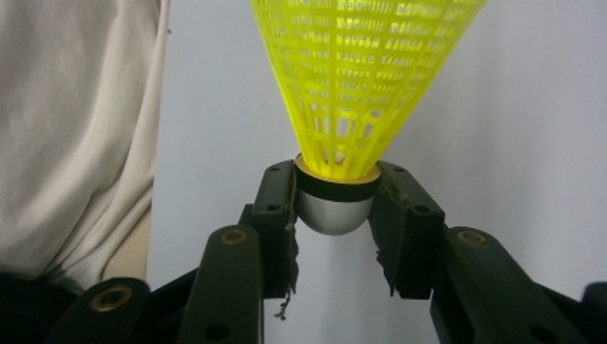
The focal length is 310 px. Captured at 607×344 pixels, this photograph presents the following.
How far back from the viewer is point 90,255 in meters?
0.24

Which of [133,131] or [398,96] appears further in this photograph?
[133,131]

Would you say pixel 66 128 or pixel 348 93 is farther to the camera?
pixel 66 128

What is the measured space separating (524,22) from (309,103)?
0.18 m

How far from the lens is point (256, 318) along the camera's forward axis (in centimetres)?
4.8

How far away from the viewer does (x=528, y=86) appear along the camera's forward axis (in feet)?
0.58

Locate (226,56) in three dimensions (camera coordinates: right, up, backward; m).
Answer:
(-0.046, 0.071, -0.189)

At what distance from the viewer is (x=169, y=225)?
0.618 ft

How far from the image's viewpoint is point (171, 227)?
0.19 m

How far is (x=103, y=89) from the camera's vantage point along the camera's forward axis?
21.1cm

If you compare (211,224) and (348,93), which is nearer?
(348,93)

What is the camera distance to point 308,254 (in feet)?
0.60

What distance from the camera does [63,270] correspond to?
0.793ft

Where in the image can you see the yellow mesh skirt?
(362,65)

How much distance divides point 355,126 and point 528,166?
0.16 metres

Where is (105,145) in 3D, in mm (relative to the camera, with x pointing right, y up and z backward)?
(-136, 19, -213)

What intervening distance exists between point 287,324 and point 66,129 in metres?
0.19

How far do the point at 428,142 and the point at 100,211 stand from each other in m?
0.23
